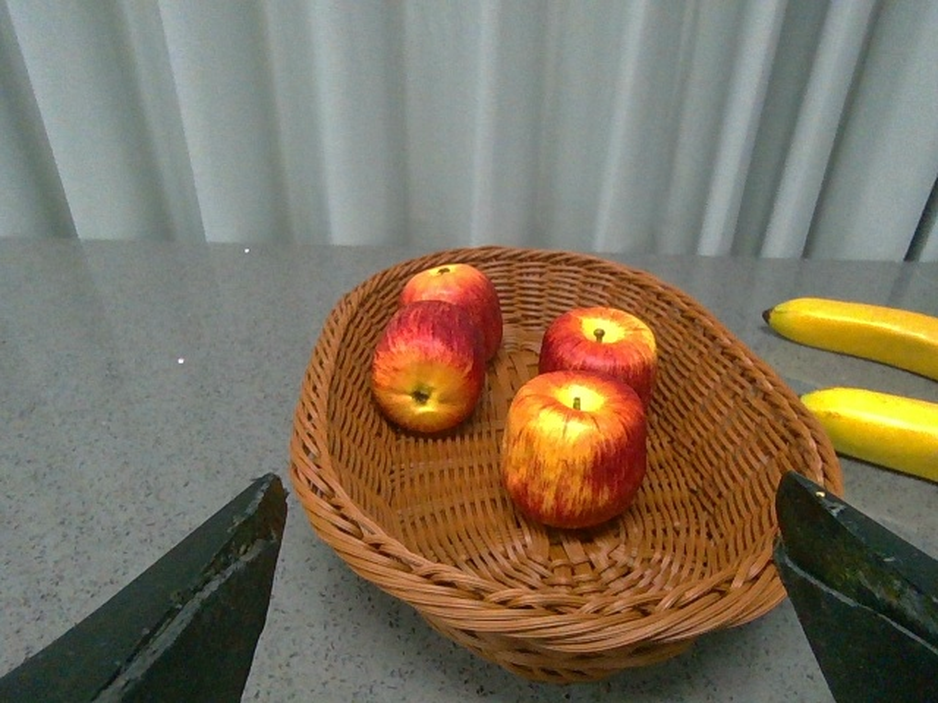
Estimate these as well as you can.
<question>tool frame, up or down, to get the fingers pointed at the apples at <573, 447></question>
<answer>You'd move down.</answer>
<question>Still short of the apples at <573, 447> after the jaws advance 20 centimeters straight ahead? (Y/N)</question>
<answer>N</answer>
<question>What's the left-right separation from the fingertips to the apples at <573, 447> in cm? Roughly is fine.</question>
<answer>Maybe 3 centimeters to the right.</answer>
